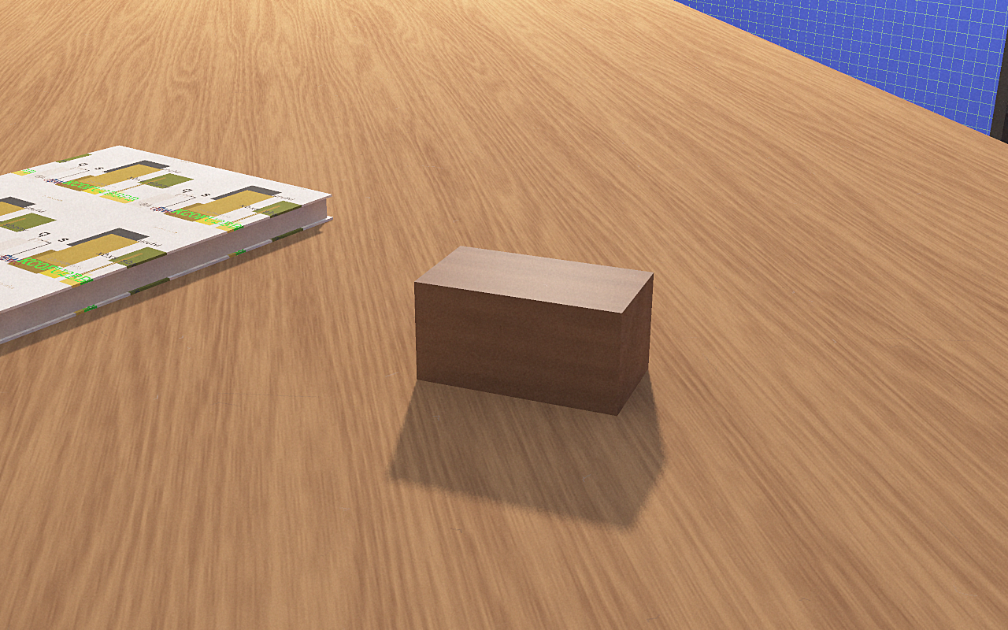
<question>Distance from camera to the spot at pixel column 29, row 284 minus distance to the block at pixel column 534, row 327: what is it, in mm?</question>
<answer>It's 64 mm deeper.</answer>
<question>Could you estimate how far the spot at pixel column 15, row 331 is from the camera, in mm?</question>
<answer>Approximately 393 mm.</answer>
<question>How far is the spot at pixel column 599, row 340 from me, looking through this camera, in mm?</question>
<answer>Its depth is about 336 mm.</answer>
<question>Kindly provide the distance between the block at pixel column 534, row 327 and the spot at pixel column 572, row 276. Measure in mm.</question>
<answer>Approximately 24 mm.</answer>
